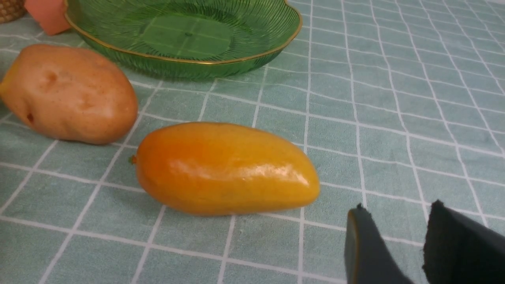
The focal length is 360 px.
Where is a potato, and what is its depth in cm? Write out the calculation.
Position in the image: (69, 92)
Edges: (62, 139), (76, 48)
Span in pixels = √((76 − 62)² + (139 − 48)²) = 92 px
True span ≈ 6.5 cm
Distance = focal length × true span ÷ span in pixels = 360 × 6.5 ÷ 92 = 25.4 cm
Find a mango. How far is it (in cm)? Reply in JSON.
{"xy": [225, 167], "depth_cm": 20.9}
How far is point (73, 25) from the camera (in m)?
0.317
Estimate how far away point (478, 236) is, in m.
0.094
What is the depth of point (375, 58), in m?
0.439
